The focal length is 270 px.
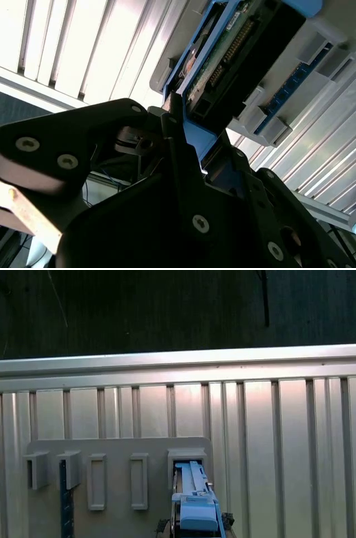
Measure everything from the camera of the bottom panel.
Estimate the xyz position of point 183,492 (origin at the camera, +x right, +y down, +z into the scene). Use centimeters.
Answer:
(0.4, 5.6, 16.9)

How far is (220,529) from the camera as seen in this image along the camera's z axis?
0.409 ft

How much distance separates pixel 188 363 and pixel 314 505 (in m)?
0.216

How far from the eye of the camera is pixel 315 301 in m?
1.154

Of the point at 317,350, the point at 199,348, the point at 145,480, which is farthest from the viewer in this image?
the point at 199,348

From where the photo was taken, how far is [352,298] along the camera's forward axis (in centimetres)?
115.8

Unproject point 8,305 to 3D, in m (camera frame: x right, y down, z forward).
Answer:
(-0.725, -0.420, 1.158)

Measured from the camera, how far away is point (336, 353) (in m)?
0.307

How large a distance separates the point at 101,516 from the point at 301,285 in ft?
4.037

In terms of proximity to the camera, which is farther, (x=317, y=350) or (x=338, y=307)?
(x=338, y=307)

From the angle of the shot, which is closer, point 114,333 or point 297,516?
point 297,516

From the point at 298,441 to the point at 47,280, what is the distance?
4.074 feet

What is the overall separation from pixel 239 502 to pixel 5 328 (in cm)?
125.2

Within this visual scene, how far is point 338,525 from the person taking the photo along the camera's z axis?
0.298m

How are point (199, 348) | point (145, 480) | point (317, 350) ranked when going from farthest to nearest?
1. point (199, 348)
2. point (317, 350)
3. point (145, 480)

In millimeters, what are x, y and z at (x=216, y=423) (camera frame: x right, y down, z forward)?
(43, 22, 305)

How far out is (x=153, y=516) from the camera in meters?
0.289

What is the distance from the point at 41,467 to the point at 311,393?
12.20 inches

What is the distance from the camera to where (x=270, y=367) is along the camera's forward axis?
0.308 meters

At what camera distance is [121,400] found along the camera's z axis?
1.002 ft

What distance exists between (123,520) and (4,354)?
1.147 meters

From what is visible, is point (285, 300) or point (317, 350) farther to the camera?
point (285, 300)

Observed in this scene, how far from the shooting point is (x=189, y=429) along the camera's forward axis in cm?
30.4
